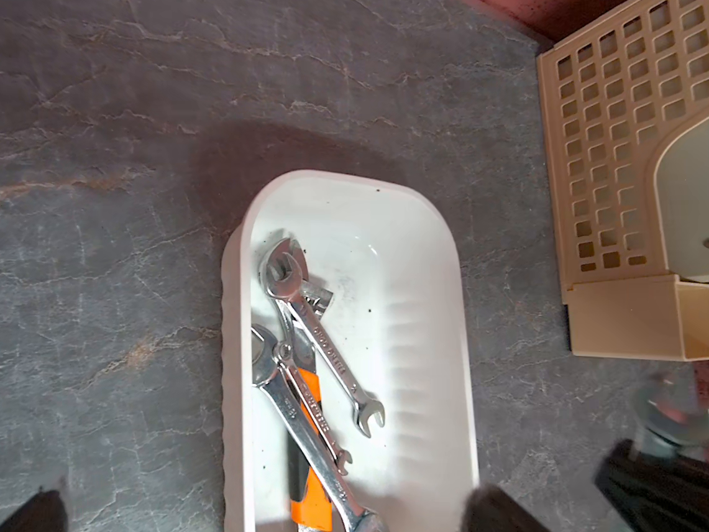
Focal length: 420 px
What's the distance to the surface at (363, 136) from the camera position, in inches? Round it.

14 inches

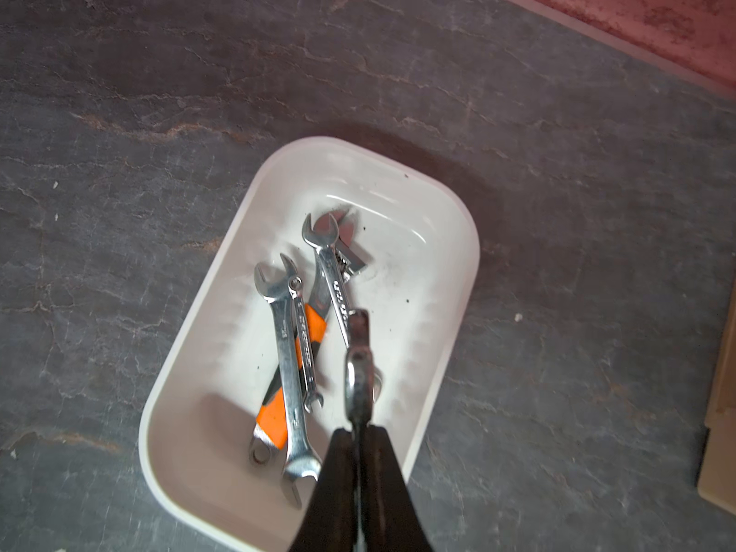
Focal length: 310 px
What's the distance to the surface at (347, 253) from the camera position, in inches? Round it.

10 inches

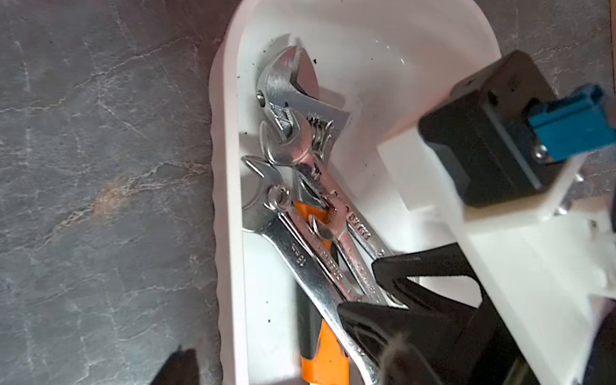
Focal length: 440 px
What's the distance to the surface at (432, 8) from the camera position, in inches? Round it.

9 inches

